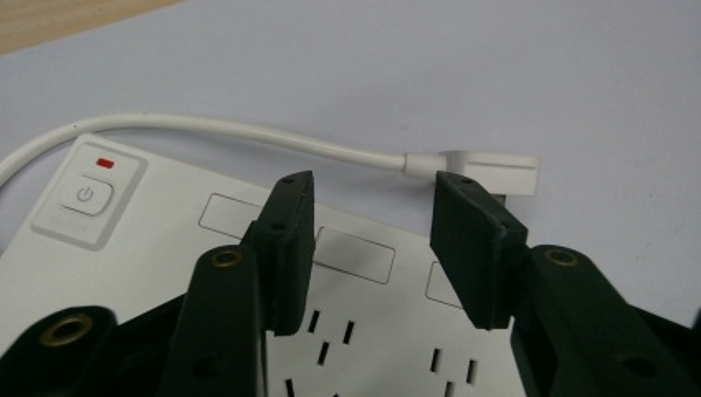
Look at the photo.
**Question:** Measure the straight-line distance from the switch at (86, 192) to the power strip at (134, 210). Tell me briefly.
**Answer:** 0.7 in

**Question:** For a two-finger grasp, how wide is the switch at (86, 192)? Tell me briefly.
**Answer:** About 0.5 in, judging by the image.

**Question:** What is the real-world size of the switch at (86, 192) at its longest? Tell me briefly.
**Answer:** Estimated 0.7 in.

